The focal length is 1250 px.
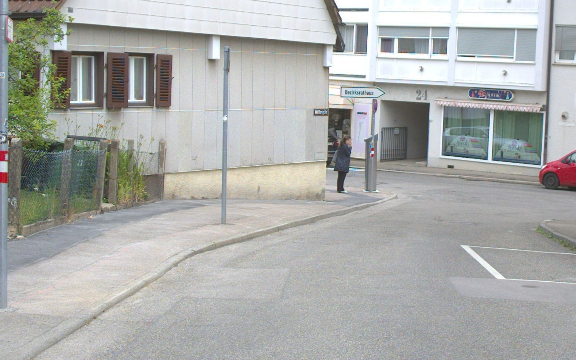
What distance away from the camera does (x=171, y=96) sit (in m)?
25.2

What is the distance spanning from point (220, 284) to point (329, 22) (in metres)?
16.1

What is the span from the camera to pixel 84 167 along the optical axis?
18.9 m

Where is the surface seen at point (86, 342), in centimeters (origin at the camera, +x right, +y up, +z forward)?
(-155, -124, 968)

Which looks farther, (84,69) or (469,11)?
(469,11)

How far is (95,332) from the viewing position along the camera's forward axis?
1021 centimetres

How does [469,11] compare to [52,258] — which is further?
[469,11]

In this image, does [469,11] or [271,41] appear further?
[469,11]

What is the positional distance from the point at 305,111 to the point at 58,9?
8289mm

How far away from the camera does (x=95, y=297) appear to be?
12.0 metres

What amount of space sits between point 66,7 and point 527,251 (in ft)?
27.3

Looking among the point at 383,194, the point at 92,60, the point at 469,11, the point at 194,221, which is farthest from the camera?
the point at 469,11

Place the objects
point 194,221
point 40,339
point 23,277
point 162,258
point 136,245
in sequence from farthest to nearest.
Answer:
point 194,221 > point 136,245 > point 162,258 > point 23,277 > point 40,339

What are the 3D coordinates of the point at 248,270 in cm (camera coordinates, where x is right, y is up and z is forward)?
(-49, -111, 1565)

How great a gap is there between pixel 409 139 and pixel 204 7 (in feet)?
95.3

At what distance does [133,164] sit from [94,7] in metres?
3.02

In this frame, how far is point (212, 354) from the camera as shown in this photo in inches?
370

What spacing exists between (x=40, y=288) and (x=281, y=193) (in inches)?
649

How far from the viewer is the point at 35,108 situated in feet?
63.3

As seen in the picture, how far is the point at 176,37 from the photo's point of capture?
25242 mm

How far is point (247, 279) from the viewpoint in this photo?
1457 cm

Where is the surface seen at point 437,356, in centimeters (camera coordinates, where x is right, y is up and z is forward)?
(110, -130, 927)

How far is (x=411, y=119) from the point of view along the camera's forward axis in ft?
176
